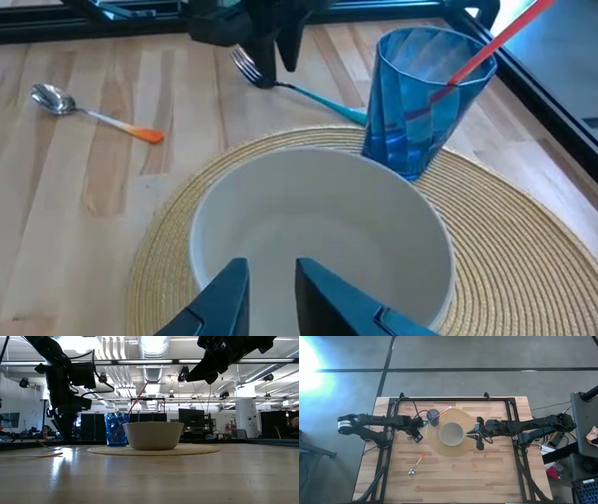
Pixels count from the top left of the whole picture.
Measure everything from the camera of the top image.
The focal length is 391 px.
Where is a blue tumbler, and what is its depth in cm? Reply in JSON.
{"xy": [419, 102], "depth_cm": 29.6}
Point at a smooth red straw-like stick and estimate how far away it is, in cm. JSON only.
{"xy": [497, 42], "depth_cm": 22.2}
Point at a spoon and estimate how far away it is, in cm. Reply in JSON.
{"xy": [84, 110], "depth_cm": 44.2}
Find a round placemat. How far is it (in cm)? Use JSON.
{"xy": [532, 287], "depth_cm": 29.8}
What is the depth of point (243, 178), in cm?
29.7
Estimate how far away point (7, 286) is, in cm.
30.6
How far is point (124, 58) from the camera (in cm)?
51.6
